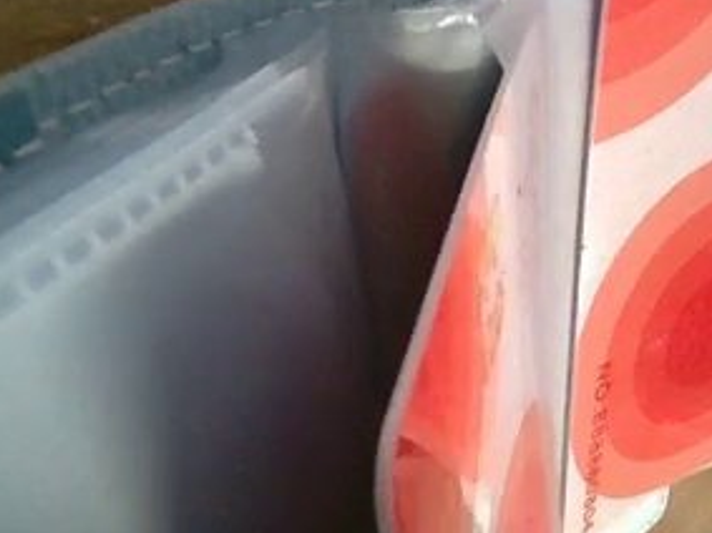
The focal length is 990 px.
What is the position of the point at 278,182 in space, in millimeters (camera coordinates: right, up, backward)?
(-5, 5, -64)

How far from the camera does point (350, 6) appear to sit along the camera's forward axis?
3.00 inches

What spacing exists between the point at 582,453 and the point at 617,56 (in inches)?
1.90

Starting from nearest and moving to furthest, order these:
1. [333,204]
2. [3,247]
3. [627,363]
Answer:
[3,247] → [333,204] → [627,363]

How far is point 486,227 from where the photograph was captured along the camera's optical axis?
7.5 centimetres

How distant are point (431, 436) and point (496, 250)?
0.058ft

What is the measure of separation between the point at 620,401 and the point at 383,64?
0.064 meters

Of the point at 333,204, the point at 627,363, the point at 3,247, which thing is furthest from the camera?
the point at 627,363

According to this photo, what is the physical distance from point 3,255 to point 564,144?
61 millimetres

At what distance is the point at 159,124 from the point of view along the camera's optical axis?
0.059 meters

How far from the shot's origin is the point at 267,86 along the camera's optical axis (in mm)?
64

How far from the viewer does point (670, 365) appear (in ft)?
0.396

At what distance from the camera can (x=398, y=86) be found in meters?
0.072

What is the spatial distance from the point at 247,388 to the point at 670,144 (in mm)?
62

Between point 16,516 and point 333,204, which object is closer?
point 16,516

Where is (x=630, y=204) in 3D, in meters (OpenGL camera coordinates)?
(0.030, 0.007, -0.106)

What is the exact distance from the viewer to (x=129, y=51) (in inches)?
2.47

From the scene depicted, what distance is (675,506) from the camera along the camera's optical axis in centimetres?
19.8

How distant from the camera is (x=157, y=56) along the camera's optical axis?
0.210 ft

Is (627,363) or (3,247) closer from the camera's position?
(3,247)

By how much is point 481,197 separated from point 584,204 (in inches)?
1.28

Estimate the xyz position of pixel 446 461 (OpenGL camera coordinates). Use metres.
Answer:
(0.007, -0.014, -0.072)
